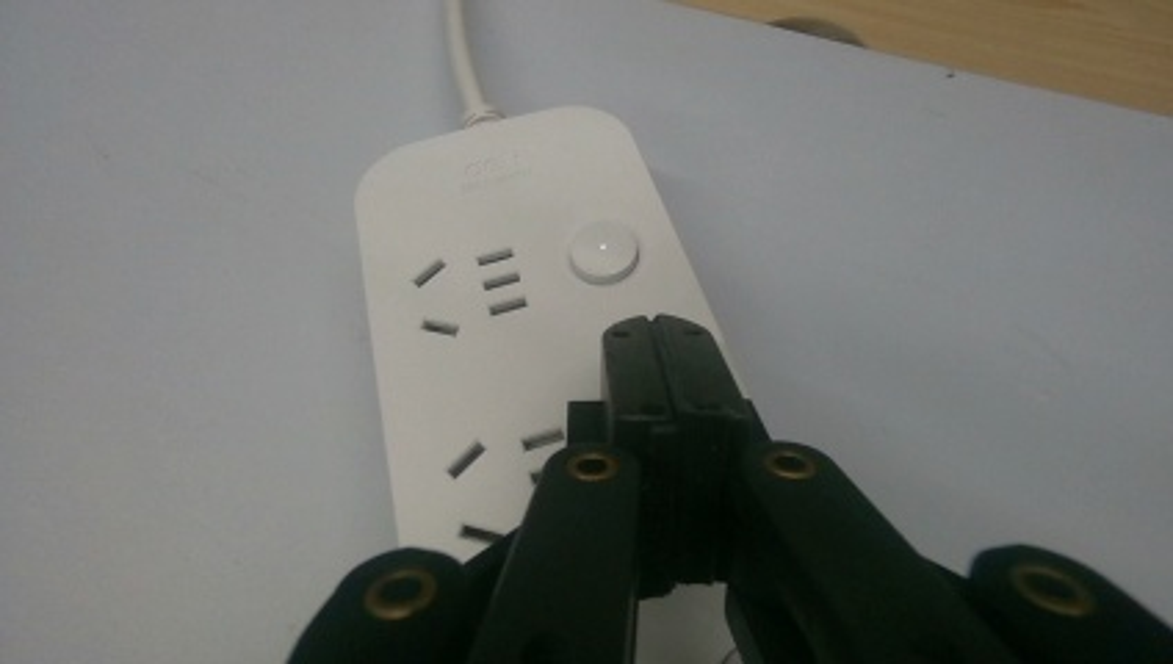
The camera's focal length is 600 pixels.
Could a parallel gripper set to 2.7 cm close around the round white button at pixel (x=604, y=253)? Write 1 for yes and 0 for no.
1

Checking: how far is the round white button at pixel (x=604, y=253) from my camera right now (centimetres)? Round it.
Approximately 12 cm.

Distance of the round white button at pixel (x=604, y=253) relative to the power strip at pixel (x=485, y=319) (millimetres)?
I get 28 mm.

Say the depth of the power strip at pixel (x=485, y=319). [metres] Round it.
Depth: 0.12 m.

